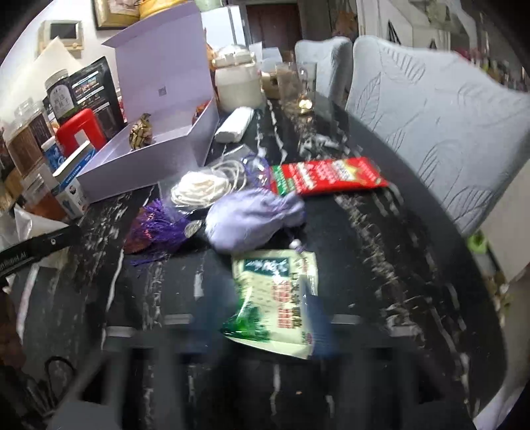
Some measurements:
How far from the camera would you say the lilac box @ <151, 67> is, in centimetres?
about 29.5 centimetres
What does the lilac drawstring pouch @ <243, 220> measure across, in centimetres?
about 4.4 centimetres
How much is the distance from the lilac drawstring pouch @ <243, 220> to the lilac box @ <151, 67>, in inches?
about 17.1 inches
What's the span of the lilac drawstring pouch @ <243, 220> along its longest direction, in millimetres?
about 79 millimetres
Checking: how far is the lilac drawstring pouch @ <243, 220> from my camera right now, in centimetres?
about 14.3 centimetres
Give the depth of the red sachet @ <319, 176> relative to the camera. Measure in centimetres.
about 20.1 centimetres
